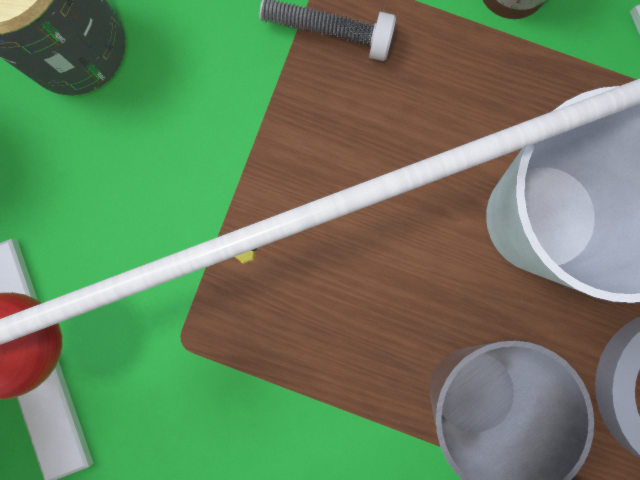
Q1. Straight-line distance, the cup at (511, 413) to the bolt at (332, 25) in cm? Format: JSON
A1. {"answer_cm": 28.5}

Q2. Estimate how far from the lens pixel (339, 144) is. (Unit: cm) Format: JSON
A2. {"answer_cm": 41.4}

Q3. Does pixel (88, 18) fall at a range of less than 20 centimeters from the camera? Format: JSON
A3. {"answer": false}

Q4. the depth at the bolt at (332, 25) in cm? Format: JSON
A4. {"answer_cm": 39.9}

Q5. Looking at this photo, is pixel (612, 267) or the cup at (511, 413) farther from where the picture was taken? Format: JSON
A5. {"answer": "cup at (511, 413)"}

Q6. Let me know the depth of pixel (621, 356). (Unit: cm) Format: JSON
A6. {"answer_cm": 37.9}

